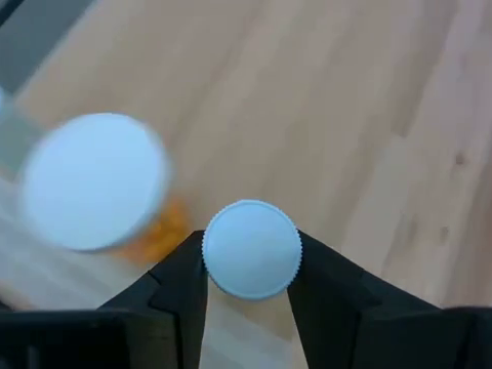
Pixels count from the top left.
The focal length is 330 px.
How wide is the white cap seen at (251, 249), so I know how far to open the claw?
2.6 cm
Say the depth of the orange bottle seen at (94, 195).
9.6 cm
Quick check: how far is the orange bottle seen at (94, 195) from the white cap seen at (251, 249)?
4.8 cm
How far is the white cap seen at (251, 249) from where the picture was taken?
8.4 cm
